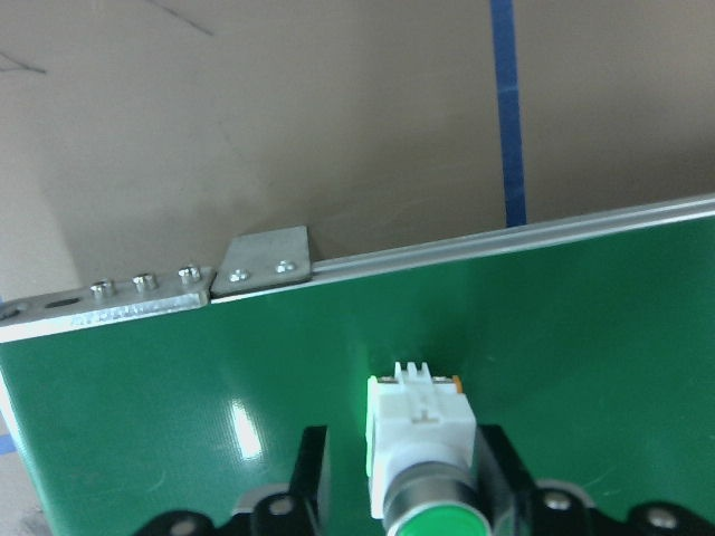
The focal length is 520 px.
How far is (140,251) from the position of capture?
0.763 ft

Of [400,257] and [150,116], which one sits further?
[150,116]

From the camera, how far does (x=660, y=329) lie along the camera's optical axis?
19.8 cm

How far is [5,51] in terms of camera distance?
0.203 meters

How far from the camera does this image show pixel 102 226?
0.746 ft

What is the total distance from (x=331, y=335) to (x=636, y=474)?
14.6 cm

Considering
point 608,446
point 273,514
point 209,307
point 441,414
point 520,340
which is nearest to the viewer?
point 273,514

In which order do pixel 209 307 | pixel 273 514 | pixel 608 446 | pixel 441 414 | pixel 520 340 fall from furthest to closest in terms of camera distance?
pixel 608 446, pixel 520 340, pixel 209 307, pixel 441 414, pixel 273 514

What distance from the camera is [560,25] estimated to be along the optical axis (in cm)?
22.5

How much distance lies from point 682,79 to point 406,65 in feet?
0.428

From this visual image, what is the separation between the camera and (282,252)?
20.0 centimetres

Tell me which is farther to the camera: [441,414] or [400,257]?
[400,257]

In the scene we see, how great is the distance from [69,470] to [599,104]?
0.869ft

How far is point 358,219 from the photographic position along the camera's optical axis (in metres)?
0.240

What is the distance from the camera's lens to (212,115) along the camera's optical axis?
0.720ft

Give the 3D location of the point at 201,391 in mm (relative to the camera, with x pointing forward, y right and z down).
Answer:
(181, -57, 44)

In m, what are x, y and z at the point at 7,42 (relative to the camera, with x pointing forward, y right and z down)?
(0.202, -0.141, -0.088)

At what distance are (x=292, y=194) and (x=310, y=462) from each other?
0.132 metres

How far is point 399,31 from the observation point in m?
0.218

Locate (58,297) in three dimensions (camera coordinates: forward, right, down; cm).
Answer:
(18.0, -10.6, 1.1)

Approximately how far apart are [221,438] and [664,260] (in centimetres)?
17.4

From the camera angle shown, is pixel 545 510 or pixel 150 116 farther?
pixel 150 116

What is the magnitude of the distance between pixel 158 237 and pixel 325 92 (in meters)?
0.098
